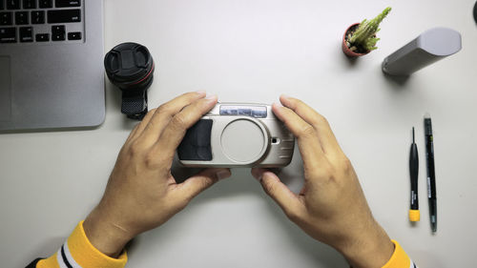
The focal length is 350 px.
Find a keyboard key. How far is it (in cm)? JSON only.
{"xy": [64, 15], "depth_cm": 43.6}
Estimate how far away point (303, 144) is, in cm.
38.5
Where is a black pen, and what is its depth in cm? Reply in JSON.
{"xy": [430, 172], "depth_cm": 44.1}
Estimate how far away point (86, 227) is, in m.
0.409
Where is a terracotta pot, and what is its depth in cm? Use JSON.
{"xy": [346, 47], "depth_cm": 43.3}
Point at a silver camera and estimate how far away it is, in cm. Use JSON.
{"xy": [238, 138], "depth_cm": 39.2}
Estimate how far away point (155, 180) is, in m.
0.382
